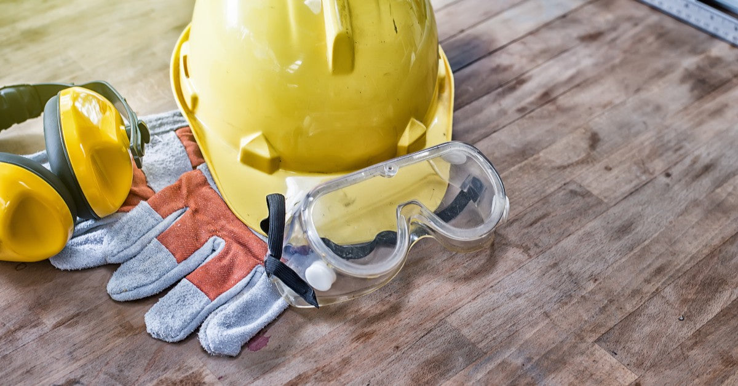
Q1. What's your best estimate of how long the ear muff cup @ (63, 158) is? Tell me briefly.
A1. 88 millimetres end to end.

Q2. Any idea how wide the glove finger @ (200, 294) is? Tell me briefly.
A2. Something like 30 millimetres.

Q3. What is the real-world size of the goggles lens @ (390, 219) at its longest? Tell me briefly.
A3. Approximately 180 millimetres.

